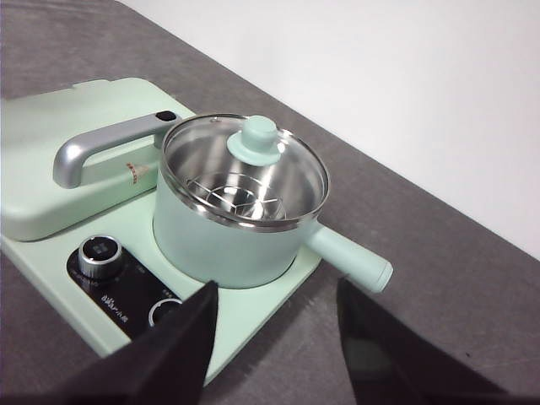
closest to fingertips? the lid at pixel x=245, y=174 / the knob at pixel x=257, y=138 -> the knob
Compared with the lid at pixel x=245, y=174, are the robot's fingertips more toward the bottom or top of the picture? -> bottom
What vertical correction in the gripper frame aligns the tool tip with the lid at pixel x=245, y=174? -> 1.9 inches down
